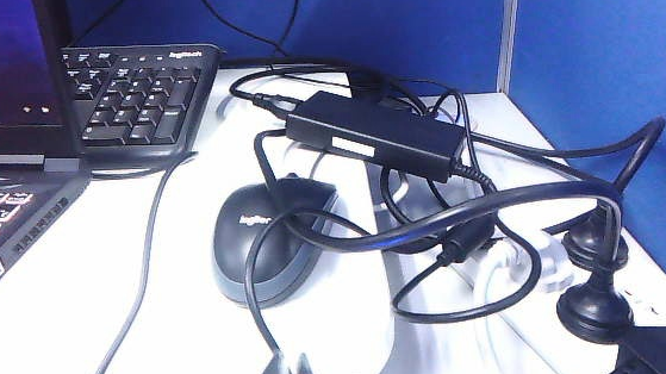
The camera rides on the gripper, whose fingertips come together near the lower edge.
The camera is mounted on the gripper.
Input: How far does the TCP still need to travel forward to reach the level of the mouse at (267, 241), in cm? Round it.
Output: approx. 14 centimetres
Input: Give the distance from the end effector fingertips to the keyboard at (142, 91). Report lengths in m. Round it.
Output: approx. 0.40 metres
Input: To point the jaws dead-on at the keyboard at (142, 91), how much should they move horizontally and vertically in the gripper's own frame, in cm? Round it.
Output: 16 centimetres left; 12 centimetres down
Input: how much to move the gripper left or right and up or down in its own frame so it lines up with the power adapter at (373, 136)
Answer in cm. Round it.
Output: 3 centimetres right; 12 centimetres down
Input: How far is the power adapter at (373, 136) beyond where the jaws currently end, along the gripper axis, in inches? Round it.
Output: approx. 11 inches
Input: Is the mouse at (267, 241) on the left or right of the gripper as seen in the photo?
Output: left
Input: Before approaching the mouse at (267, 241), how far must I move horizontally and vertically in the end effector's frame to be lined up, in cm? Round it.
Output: 3 centimetres left; 10 centimetres down
